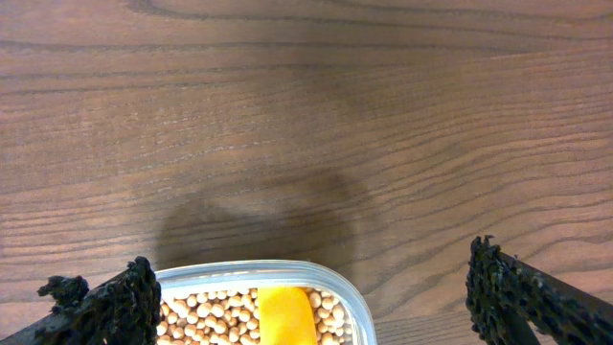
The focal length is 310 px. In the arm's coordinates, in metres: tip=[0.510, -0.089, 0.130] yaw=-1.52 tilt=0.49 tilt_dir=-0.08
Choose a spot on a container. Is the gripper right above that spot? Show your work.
Container: at (184, 281)
Going straight down, the gripper lands at: (291, 228)
Gap right in the picture: about -0.057 m
Gap up in the picture: about -0.018 m
Picture right, in the arm's axes = (cos(yaw), sin(yaw)) = (cos(-1.52), sin(-1.52)) = (0.051, -0.999)
Picture up, in the arm's axes = (-sin(yaw), cos(yaw)) = (0.999, 0.051)
Move = gap right * picture right + gap up * picture up = -0.057 * (0.051, -0.999) + (-0.018) * (0.999, 0.051) = (-0.021, 0.056) m
Target = tip + move = (0.510, -0.089) + (-0.021, 0.056) = (0.489, -0.033) m
Length of the move = sqrt((-0.021)^2 + 0.056^2) = 0.060 m
Lined up (within 0.02 m)? 0.060 >= 0.02, so no
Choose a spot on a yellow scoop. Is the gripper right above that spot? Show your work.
Yellow scoop: at (285, 311)
Going straight down, the gripper lands at: (291, 228)
Gap right in the picture: about -0.004 m
Gap up in the picture: about -0.037 m
Picture right, in the arm's axes = (cos(yaw), sin(yaw)) = (cos(-1.52), sin(-1.52)) = (0.051, -0.999)
Picture up, in the arm's axes = (-sin(yaw), cos(yaw)) = (0.999, 0.051)
Move = gap right * picture right + gap up * picture up = -0.004 * (0.051, -0.999) + (-0.037) * (0.999, 0.051) = (-0.037, 0.002) m
Target = tip + move = (0.510, -0.089) + (-0.037, 0.002) = (0.473, -0.087) m
Length of the move = sqrt((-0.037)^2 + 0.002^2) = 0.037 m
Lined up (within 0.02 m)? 0.037 >= 0.02, so no
